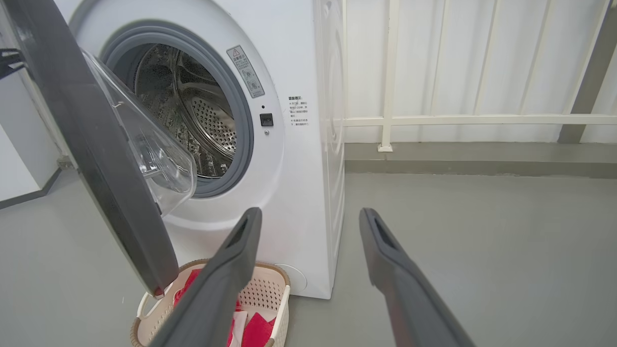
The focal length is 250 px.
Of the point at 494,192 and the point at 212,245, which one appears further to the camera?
the point at 494,192

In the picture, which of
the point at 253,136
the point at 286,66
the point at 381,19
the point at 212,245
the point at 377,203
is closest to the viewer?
the point at 286,66

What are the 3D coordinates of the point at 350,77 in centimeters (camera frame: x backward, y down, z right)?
(-129.3, -48.2, 20.8)

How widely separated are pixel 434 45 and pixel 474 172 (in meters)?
0.617

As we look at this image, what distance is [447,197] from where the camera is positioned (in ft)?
3.375

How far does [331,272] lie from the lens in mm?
584

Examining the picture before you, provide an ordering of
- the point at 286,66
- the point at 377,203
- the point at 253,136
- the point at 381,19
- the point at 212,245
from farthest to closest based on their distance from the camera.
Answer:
the point at 381,19 → the point at 377,203 → the point at 212,245 → the point at 253,136 → the point at 286,66

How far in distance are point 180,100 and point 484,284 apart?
1.077 metres

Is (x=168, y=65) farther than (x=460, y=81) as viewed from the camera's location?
No

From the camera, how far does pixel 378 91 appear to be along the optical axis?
1.297 m

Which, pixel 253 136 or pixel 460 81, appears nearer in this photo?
pixel 253 136

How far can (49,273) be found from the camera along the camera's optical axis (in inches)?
30.99

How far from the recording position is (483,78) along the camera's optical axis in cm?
114.9

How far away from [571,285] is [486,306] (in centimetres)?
25.1

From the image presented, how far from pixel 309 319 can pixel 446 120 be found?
113.5 centimetres

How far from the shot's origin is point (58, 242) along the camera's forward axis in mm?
955

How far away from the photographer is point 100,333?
573 millimetres

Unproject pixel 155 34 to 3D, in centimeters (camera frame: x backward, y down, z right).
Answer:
(-42.0, -23.3, -25.6)

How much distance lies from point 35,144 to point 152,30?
1761 millimetres

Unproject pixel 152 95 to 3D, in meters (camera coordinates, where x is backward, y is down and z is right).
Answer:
(-0.734, -0.231, -0.462)

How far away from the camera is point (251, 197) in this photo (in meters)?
0.523

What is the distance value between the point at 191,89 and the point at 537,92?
1.506 m

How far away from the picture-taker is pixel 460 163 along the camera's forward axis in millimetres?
1171
